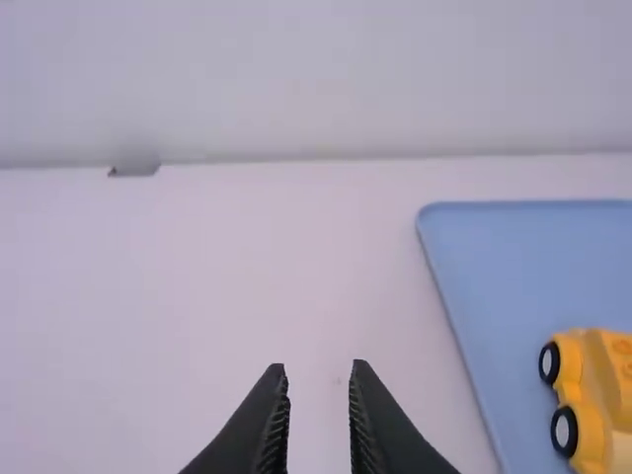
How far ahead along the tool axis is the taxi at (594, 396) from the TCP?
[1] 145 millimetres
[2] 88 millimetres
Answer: [2]
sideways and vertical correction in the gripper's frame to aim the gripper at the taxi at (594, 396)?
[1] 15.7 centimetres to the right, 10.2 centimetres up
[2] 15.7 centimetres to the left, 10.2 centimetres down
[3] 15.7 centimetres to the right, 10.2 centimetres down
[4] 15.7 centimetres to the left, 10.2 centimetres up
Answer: [3]
